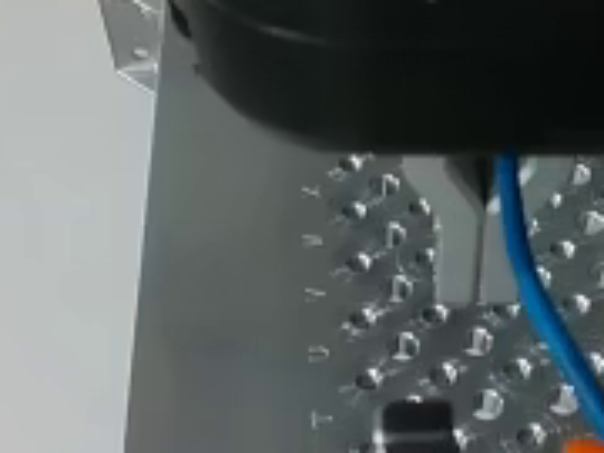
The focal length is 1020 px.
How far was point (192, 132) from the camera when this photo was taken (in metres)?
0.33

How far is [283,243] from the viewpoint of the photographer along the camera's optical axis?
0.983 ft

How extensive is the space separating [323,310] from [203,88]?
101 mm

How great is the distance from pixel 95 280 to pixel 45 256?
0.02 metres

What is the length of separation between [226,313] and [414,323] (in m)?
0.05

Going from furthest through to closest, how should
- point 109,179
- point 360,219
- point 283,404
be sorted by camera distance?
1. point 109,179
2. point 360,219
3. point 283,404

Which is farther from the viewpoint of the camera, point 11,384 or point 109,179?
point 109,179

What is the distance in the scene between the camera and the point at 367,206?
0.31 metres

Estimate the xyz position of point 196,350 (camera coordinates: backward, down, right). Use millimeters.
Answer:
(-277, 33, -28)

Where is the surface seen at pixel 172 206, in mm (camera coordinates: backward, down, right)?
(-312, -6, -39)

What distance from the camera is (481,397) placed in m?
0.26

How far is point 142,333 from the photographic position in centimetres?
28.2

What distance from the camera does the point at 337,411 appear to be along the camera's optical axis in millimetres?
263

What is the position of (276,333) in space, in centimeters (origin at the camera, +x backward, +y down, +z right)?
(-27.9, 2.9, -0.7)

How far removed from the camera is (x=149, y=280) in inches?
11.58

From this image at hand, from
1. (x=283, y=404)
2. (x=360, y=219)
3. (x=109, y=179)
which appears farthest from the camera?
(x=109, y=179)

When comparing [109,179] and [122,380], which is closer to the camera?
[122,380]

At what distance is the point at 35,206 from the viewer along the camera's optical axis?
32.6cm

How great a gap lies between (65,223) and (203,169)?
0.146 ft

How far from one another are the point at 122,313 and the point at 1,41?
13.9 cm

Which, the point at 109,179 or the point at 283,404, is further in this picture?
the point at 109,179

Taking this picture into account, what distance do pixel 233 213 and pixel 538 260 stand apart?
0.09 metres

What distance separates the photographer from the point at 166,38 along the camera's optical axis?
36.4cm
